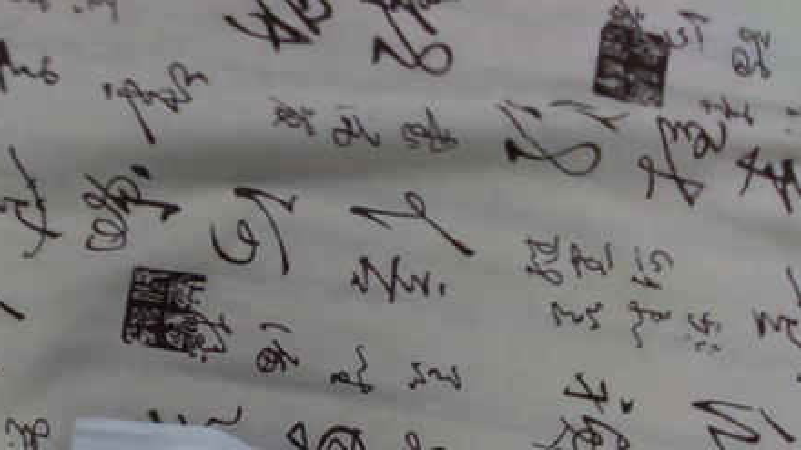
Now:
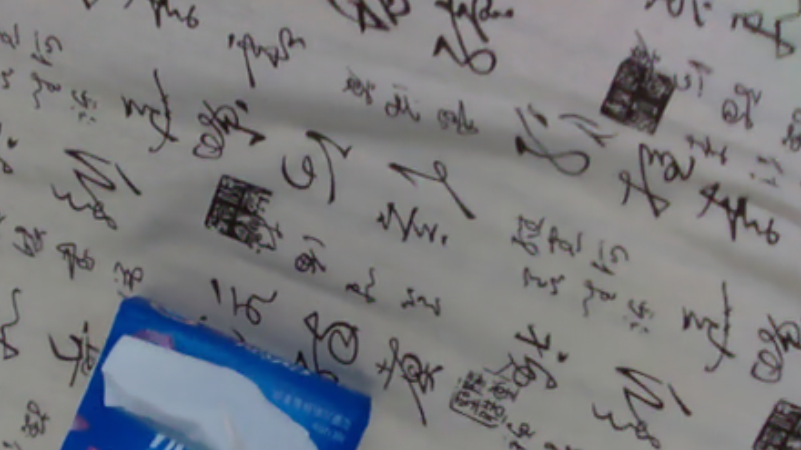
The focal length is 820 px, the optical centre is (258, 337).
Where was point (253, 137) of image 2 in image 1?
[164, 210]
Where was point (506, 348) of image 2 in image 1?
[557, 411]
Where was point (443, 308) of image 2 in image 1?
[463, 378]
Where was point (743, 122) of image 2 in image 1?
[759, 72]
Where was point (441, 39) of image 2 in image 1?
[378, 40]
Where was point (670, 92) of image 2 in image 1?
[667, 52]
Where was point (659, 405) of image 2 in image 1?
[755, 438]
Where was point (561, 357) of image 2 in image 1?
[626, 407]
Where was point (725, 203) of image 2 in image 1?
[768, 170]
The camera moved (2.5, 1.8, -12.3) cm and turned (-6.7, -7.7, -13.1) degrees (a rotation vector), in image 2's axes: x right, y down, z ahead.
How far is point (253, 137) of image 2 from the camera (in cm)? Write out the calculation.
Same point in image 1: (164, 210)
Lens distortion: small
Without the rotation = (164, 210) rotated by (6.7, 7.7, 13.1) degrees = (316, 105)
Shift in x = 316 - 253 = 63 px
Pixels from centre = 316 - 258 = 58 px
Depth = (focal length · move right - pixels from centre · move ahead) / shift = (820 · 2.5 - 58 · (-12.3)) / 63 = (2050 - (-713.4)) / 63 = 2763.4 / 63 = 43.9 cm
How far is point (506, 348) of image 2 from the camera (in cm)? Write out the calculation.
Same point in image 1: (557, 411)
Lens distortion: small
Without the rotation = (557, 411) rotated by (6.7, 7.7, 13.1) degrees = (670, 399)
Shift in x = 670 - 506 = 164 px
Pixels from centre = 670 - 258 = 412 px
Depth = (focal length · move right - pixels from centre · move ahead) / shift = (820 · 2.5 - 412 · (-12.3)) / 164 = (2050 - (-5067.6)) / 164 = 7117.6 / 164 = 43.4 cm
